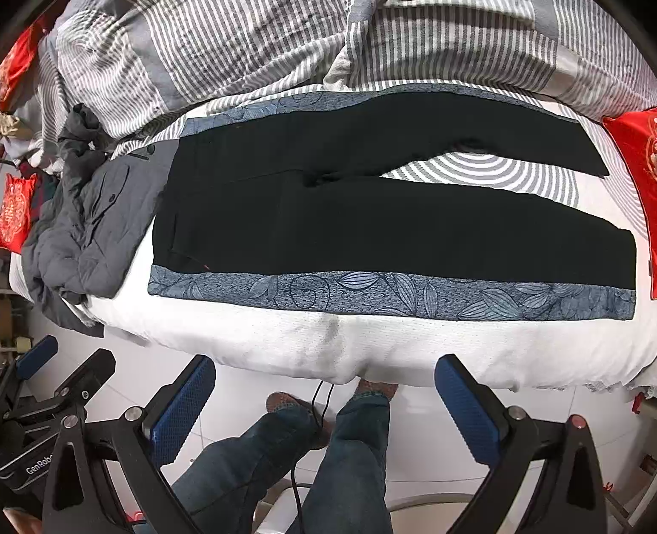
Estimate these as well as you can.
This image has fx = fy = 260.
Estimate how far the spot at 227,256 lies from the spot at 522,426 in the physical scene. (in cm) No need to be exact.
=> 32 cm
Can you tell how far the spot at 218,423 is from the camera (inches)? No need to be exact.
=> 34 in
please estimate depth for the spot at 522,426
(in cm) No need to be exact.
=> 6 cm
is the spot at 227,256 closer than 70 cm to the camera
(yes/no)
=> Yes
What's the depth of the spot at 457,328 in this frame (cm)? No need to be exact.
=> 25 cm
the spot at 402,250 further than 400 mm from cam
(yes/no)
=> No
